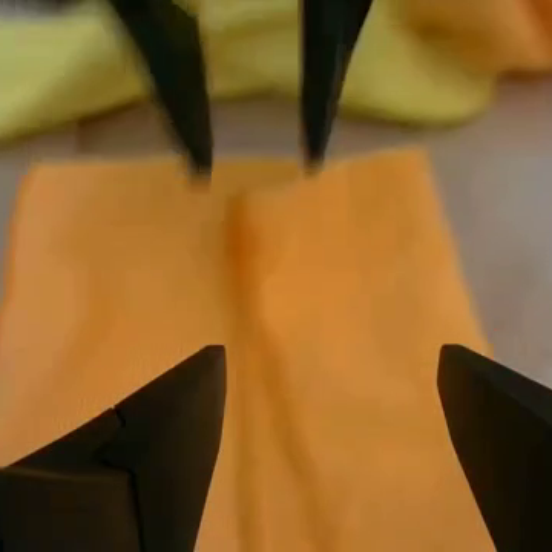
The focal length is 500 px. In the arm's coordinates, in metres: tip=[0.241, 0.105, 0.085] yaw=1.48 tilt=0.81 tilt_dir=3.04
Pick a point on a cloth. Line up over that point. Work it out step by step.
Cloth: pixel (252, 321)
Going straight down, the gripper lands at: (316, 435)
Error right in the picture ≈ -0.029 m
Error up in the picture ≈ 0.050 m
Picture right, in the arm's axes = (cos(yaw), sin(yaw)) = (cos(1.48), sin(1.48)) = (0.091, 0.996)
Picture up, in the arm's axes = (-sin(yaw), cos(yaw)) = (-0.996, 0.091)
Move = error right × picture right + error up × picture up = -0.029 × (0.091, 0.996) + 0.050 × (-0.996, 0.091) = (-0.052, -0.024) m
Goal = tip + move = (0.241, 0.105) + (-0.052, -0.024) = (0.189, 0.081) m
Length of the move = √((-0.052)² + (-0.024)²) = 0.057 m
Already lined up (within 0.02 m)? 0.057 ≥ 0.02, so no
